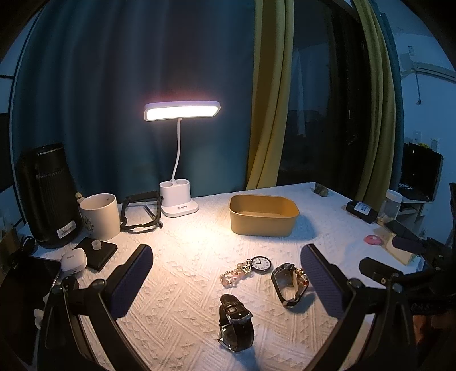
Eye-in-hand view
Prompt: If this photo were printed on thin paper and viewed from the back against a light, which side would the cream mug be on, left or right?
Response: right

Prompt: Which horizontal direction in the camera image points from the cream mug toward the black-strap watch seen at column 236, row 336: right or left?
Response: right

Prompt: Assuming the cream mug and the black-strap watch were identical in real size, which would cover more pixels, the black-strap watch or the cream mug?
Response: the black-strap watch

